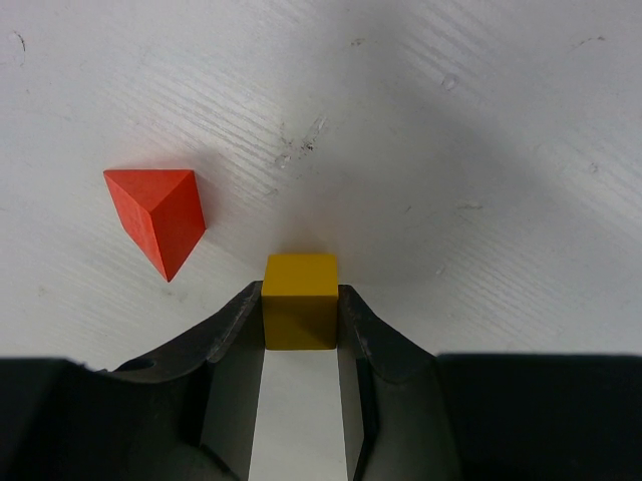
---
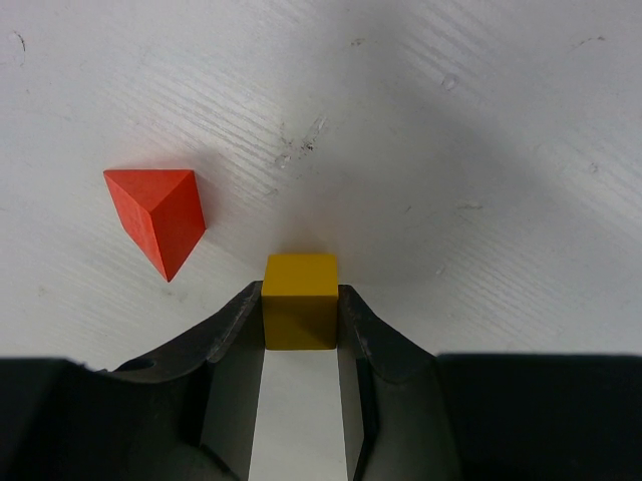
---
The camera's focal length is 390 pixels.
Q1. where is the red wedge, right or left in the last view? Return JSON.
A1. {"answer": "left"}

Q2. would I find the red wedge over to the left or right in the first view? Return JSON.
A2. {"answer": "left"}

